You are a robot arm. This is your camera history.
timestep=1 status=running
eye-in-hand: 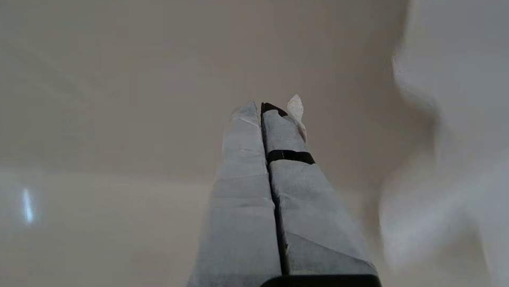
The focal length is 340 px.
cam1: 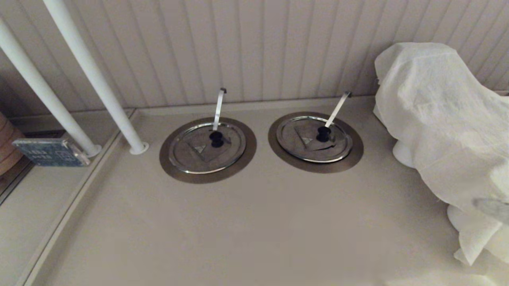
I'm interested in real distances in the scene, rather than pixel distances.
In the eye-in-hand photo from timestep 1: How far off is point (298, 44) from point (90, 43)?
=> 234 millimeters
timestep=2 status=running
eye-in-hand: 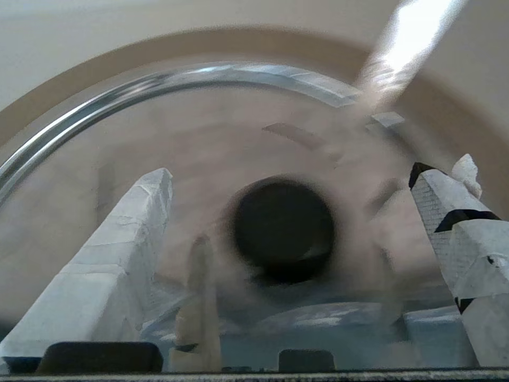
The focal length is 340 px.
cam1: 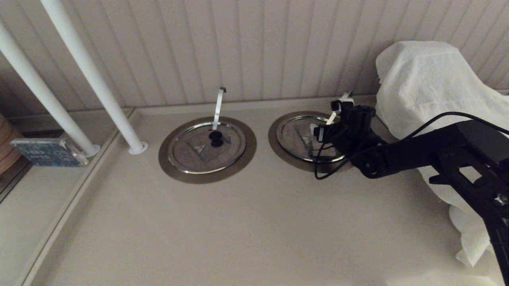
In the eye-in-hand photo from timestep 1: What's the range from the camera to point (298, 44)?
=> 333 millimeters
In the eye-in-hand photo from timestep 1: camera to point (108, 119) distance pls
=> 344 millimeters
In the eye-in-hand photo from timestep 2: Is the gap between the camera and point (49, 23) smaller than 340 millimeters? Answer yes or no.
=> yes
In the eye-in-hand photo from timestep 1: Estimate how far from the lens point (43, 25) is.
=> 390 millimeters
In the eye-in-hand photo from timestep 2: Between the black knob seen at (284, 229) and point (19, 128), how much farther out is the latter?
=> 57 millimeters
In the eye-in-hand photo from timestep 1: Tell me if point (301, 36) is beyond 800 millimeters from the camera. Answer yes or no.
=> no
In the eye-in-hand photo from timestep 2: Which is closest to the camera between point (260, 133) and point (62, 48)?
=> point (260, 133)
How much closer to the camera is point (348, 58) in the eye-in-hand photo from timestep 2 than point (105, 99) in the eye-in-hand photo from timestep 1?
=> 156 millimeters
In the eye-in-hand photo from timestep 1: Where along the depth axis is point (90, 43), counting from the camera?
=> 372 millimeters
